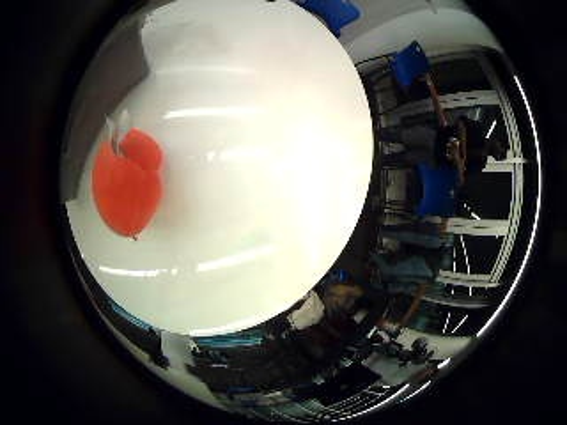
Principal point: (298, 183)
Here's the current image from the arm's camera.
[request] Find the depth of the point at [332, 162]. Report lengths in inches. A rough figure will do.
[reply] The point at [332, 162] sits about 12 inches away.
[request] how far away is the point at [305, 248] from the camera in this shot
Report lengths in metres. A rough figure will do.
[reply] I'd say 0.26 metres.
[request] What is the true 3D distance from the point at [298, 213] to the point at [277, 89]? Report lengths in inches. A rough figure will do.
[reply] 10 inches
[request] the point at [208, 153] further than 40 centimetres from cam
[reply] no
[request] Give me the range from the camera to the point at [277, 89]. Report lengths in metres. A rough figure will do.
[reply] Approximately 0.22 metres.
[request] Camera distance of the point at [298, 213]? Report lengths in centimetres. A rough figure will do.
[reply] 25 centimetres, roughly.
